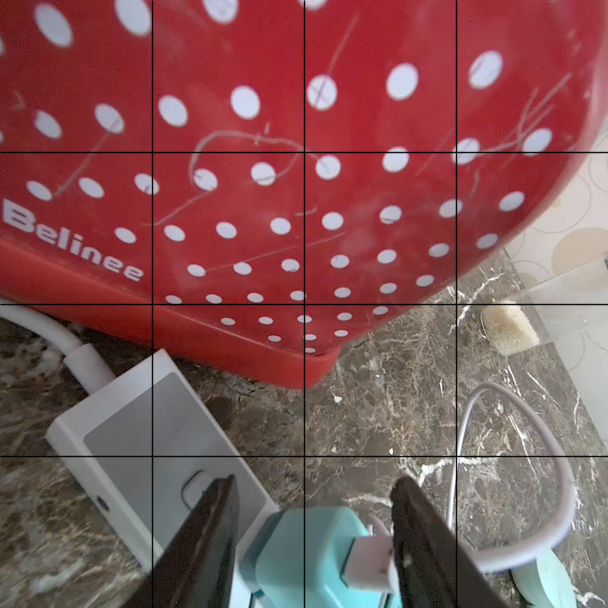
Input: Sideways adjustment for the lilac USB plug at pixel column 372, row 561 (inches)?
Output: right 0.7
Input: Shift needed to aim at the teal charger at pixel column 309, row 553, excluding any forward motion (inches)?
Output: left 0.0 / down 1.1
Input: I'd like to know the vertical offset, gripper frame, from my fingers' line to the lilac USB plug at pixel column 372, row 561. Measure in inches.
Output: down 1.0
